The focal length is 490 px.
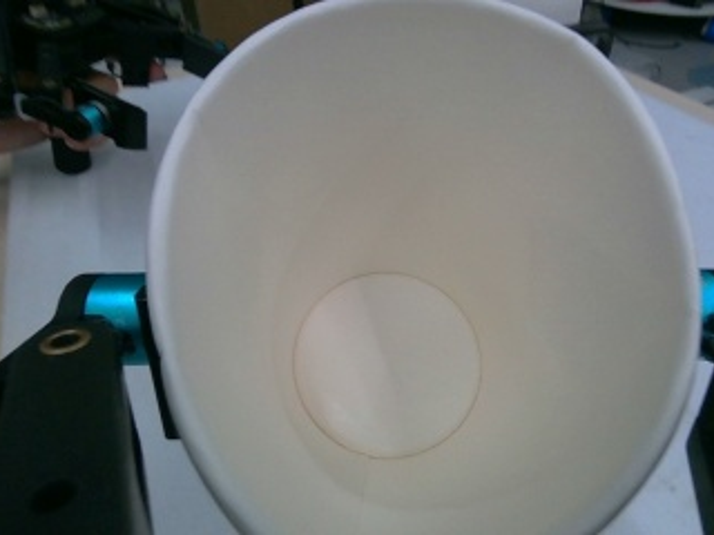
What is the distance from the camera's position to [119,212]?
31.3 centimetres

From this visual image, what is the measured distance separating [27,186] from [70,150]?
0.133 feet

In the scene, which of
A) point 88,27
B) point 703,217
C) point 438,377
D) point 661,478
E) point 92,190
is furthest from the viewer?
point 92,190

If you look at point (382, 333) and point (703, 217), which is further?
point (703, 217)

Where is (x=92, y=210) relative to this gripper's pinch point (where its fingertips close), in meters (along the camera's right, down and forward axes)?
(-0.182, -0.044, 0.204)

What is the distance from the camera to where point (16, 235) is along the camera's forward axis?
0.979ft

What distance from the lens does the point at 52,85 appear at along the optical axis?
0.790 feet

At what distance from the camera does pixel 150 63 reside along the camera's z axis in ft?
1.010

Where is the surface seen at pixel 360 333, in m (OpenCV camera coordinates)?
(0.001, 0.015, 0.114)

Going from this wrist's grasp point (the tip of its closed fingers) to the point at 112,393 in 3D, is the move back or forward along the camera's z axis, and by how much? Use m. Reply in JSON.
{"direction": "back", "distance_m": 0.053}

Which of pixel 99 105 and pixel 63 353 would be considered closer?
pixel 63 353

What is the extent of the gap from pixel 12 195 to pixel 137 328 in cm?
33.1

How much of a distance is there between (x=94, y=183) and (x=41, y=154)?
0.236 feet

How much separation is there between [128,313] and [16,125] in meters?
0.328

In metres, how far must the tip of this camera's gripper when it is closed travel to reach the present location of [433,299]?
0.012

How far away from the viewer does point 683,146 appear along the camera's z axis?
0.359 m

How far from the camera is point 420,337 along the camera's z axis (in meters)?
0.113

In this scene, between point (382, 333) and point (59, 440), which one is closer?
point (59, 440)

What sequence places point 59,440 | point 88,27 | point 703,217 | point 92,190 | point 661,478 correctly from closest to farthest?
point 59,440
point 661,478
point 88,27
point 703,217
point 92,190

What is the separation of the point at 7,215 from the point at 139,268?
0.395 feet

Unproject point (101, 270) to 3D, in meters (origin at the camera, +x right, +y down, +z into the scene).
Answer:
(-0.144, 0.002, 0.273)

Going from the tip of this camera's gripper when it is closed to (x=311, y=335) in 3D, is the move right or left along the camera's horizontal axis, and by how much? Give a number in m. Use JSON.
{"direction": "left", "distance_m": 0.019}

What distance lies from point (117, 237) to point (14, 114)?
8.4cm

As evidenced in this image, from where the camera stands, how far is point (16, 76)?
24.2cm

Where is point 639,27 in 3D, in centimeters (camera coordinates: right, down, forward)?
(150.3, -127.7, 256.7)

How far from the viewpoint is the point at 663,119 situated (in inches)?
15.36

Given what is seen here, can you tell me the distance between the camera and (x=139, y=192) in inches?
12.94
